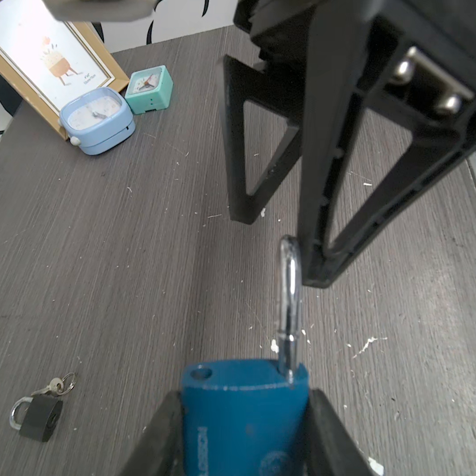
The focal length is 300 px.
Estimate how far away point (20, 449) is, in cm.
28.0
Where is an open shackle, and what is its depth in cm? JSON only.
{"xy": [288, 299], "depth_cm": 8.7}
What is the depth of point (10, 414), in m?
0.293
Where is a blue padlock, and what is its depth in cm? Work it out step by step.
Location: (244, 437)
Endpoints: (183, 373), (306, 368)
Size in pixels = sqrt((306 - 183)^2 + (373 - 368)^2) = 123 px
Actual size ≈ 3.7 cm
Distance = focal length * actual size / size in pixels = 300 * 3.7 / 123 = 9.0 cm
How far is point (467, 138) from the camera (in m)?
0.104
